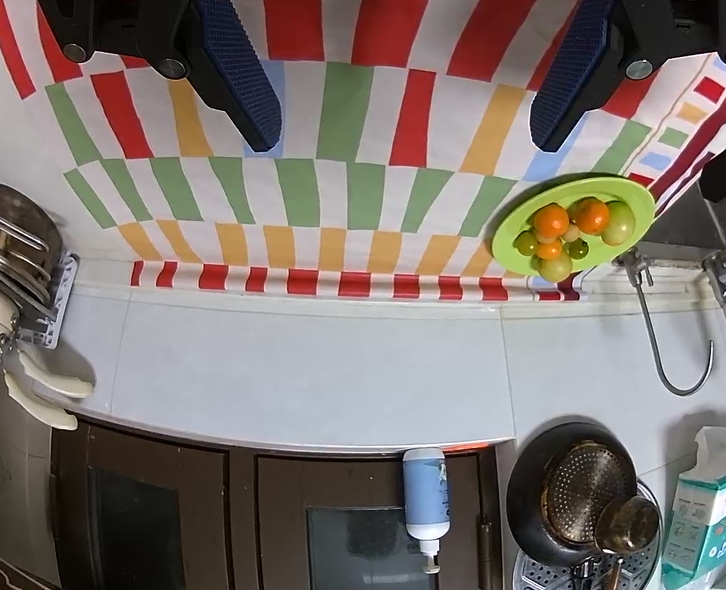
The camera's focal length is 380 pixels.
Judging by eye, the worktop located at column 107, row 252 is 0.511 metres from the camera.
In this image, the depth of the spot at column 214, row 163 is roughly 0.347 metres.
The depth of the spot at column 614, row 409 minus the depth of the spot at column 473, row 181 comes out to 0.145 metres.
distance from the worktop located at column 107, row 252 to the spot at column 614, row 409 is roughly 0.856 metres
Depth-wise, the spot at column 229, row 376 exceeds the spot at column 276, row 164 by 0.154 metres.
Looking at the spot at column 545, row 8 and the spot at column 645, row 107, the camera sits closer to the spot at column 545, row 8.
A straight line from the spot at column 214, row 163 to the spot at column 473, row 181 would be 0.265 metres long.
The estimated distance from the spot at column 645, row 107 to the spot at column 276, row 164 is 0.360 metres.
